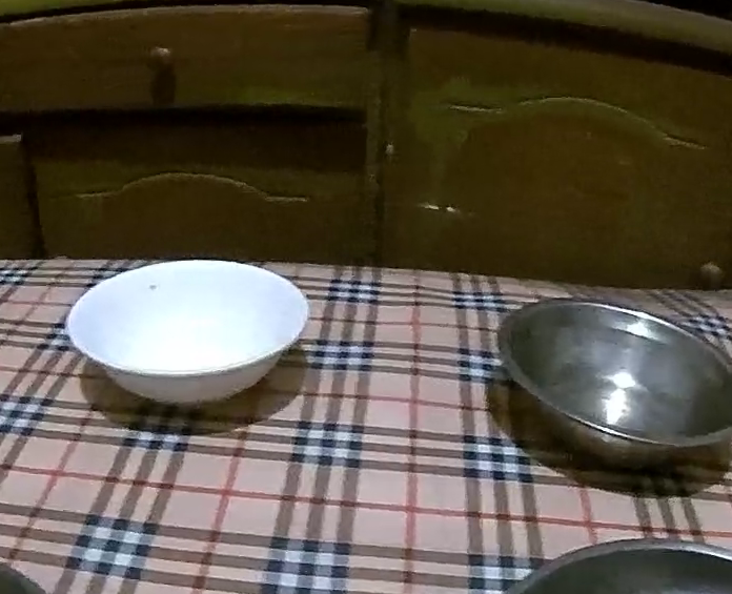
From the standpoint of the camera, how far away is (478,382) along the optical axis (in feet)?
1.713

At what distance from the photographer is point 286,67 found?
28.61 inches

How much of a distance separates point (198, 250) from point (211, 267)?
1.001 feet

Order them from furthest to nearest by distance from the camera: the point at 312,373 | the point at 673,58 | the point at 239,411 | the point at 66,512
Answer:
the point at 673,58
the point at 312,373
the point at 239,411
the point at 66,512

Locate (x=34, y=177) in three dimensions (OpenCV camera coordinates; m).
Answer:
(-0.362, -0.145, 0.814)

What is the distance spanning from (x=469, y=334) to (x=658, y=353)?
0.139 metres

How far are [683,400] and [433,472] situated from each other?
7.27 inches

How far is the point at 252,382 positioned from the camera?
1.528ft

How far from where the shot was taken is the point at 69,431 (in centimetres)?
44.8

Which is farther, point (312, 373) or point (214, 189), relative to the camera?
point (214, 189)

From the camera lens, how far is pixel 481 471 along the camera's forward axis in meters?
0.439

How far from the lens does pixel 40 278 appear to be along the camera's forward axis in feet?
2.095

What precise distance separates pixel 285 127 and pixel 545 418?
1.466 feet

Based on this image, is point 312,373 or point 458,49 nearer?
point 312,373

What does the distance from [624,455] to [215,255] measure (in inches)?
21.03

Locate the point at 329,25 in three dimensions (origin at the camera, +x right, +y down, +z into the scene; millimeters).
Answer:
(-31, -257, 708)

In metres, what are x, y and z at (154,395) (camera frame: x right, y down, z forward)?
(-0.124, 0.056, 0.447)

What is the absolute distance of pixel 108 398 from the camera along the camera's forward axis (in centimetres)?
48.0

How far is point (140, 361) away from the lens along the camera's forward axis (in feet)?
1.641

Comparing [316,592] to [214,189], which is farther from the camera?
[214,189]

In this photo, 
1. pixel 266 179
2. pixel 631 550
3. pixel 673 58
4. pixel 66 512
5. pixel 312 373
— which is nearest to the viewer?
pixel 631 550

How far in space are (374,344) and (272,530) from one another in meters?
0.198

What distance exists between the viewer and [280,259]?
0.836 m
